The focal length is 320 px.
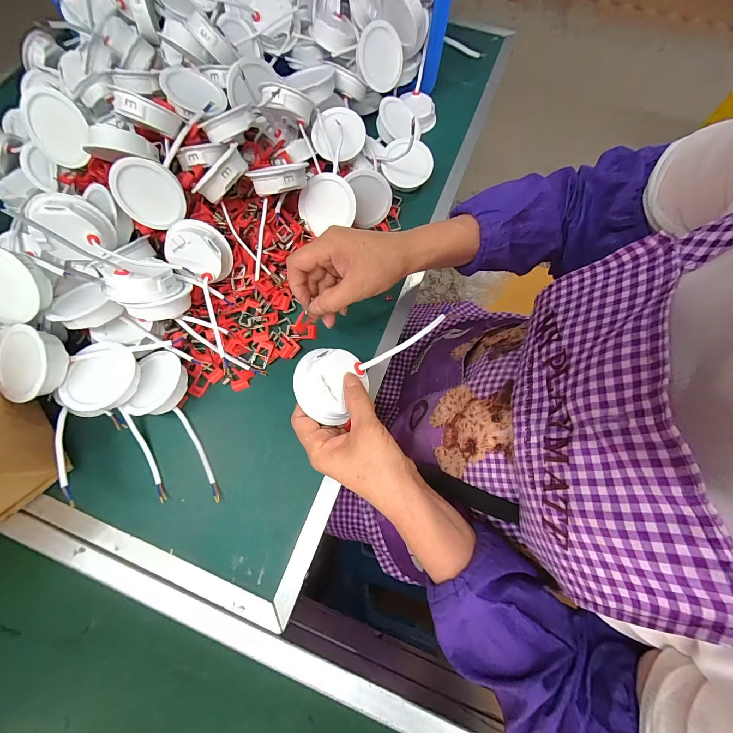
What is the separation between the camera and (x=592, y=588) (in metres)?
0.191

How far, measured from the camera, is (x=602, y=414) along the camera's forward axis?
19.4cm

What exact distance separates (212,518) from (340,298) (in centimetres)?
25.6

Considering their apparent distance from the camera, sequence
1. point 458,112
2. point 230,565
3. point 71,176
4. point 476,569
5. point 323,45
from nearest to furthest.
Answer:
point 476,569 → point 230,565 → point 71,176 → point 323,45 → point 458,112

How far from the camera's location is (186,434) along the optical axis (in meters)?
0.348

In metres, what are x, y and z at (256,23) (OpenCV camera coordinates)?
(-0.151, -0.472, 0.439)

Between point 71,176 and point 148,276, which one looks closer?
point 148,276

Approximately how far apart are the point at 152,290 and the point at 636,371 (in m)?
0.408

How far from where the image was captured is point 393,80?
471 mm

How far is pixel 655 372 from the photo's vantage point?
17.8cm

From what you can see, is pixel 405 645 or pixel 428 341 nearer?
pixel 405 645

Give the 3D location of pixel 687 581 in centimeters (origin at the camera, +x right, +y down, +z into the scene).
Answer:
(14.9, 10.0, 14.8)

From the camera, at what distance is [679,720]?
15.2 centimetres

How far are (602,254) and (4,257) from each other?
553 millimetres

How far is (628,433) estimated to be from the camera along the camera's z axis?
0.590 ft

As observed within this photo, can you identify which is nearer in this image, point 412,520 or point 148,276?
point 412,520

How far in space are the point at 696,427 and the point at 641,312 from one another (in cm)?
7.4

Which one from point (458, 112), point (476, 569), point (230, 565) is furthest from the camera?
point (458, 112)

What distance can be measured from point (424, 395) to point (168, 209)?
0.380m

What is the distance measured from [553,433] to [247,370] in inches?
12.13

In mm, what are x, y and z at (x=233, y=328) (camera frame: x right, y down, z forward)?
(-162, -47, 390)

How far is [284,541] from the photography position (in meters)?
0.316

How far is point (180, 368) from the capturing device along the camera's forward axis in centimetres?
34.6
